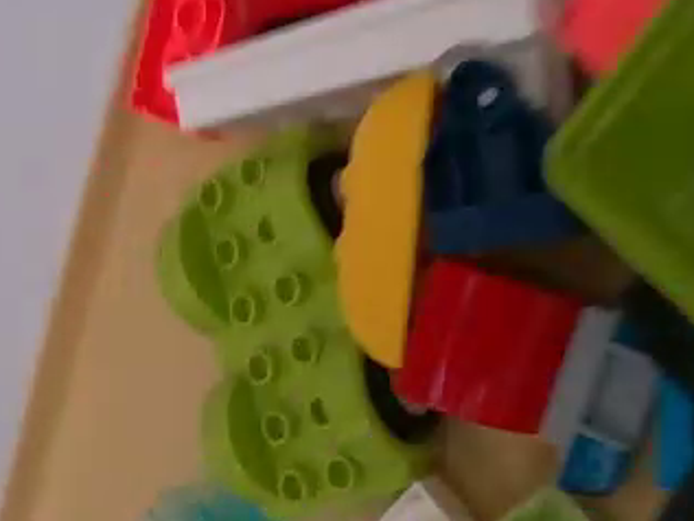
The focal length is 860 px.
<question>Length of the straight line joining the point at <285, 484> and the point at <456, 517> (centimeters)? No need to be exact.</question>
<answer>5 cm</answer>
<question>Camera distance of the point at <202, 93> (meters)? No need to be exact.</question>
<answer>0.21 m</answer>
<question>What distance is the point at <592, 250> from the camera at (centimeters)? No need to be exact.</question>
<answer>19 cm</answer>
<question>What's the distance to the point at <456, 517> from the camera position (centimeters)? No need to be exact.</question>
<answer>20 cm</answer>
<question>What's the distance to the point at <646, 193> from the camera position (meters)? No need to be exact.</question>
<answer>0.16 m</answer>
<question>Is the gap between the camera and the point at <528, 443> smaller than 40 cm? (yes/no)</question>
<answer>yes</answer>
